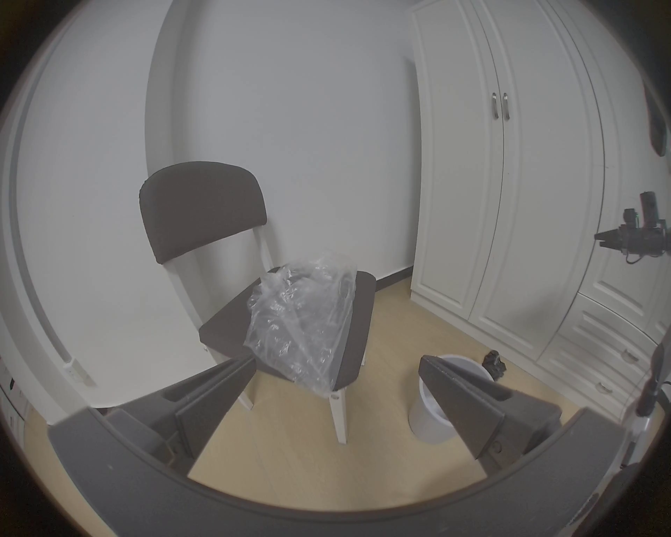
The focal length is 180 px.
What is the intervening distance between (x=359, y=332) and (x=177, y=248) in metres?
0.416

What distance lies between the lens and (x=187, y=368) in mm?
454

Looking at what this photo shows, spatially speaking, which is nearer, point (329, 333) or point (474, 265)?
point (329, 333)

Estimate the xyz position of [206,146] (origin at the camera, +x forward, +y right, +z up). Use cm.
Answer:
(49.4, -47.3, 44.9)

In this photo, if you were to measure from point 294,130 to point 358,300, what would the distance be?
0.718 m

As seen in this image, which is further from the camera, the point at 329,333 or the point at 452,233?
the point at 452,233

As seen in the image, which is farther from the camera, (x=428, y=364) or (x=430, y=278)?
(x=430, y=278)

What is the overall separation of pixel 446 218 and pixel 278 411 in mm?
1085

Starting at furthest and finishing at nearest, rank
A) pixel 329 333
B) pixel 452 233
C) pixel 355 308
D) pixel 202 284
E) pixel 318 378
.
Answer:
pixel 452 233, pixel 202 284, pixel 355 308, pixel 329 333, pixel 318 378

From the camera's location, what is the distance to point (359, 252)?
3.394 feet

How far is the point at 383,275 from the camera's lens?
3.983ft

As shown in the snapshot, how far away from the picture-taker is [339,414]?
0.321 metres

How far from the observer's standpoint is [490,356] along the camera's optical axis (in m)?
0.508

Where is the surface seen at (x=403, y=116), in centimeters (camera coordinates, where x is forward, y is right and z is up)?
(83.2, 40.7, 90.2)

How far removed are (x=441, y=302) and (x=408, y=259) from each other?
1.563ft

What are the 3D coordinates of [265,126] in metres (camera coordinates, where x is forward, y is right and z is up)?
(0.570, -0.274, 0.561)

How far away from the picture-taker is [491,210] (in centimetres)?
56.6

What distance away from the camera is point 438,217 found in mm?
802

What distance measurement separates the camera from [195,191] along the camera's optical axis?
1.099 ft

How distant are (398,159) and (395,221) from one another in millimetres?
379

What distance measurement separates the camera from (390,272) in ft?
4.104

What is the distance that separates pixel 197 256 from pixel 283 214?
39.8 centimetres

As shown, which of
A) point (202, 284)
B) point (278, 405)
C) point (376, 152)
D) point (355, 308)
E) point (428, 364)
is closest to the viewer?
point (428, 364)
